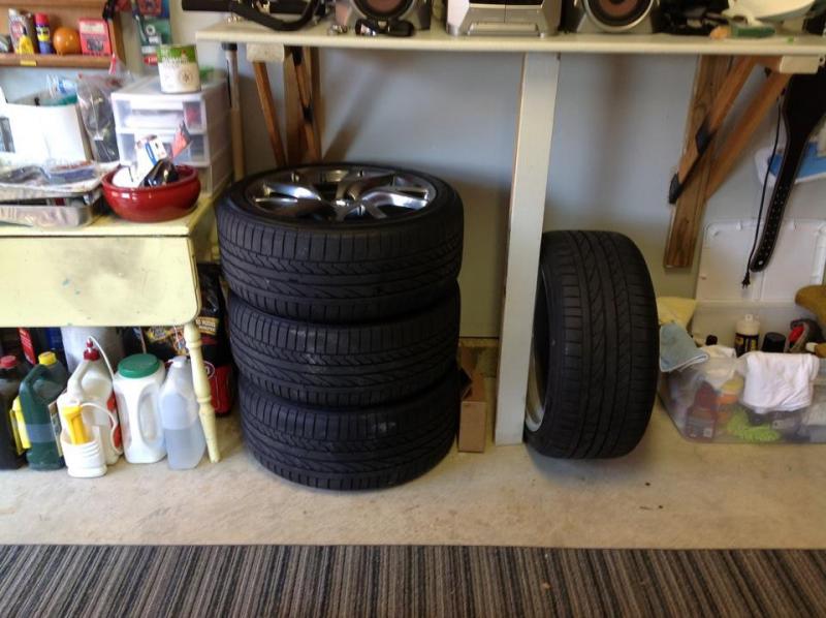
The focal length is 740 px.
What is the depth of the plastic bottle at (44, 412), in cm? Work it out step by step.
Endpoints: (49, 353), (44, 470)
True size ≈ 31.6 cm
Apparent size = √((49 - 44)² + (470 - 353)²) = 117 px
Distance = focal length · true size / apparent size = 740 · 31.6 / 117 = 199.9 cm
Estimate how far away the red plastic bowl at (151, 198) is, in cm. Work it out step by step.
Endpoints: (103, 196), (201, 187)
True size ≈ 23.8 cm
Apparent size = √((201 - 103)² + (196 - 187)²) = 98 px
Distance = focal length · true size / apparent size = 740 · 23.8 / 98 = 179.7 cm
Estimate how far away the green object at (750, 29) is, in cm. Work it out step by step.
Endpoints: (730, 29), (775, 30)
True size ≈ 10.1 cm
Apparent size = √((775 - 730)² + (30 - 29)²) = 45 px
Distance = focal length · true size / apparent size = 740 · 10.1 / 45 = 166.1 cm
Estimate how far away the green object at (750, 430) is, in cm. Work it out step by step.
Endpoints: (730, 418), (778, 441)
True size ≈ 15.8 cm
Apparent size = √((778 - 730)² + (441 - 418)²) = 53 px
Distance = focal length · true size / apparent size = 740 · 15.8 / 53 = 220.6 cm
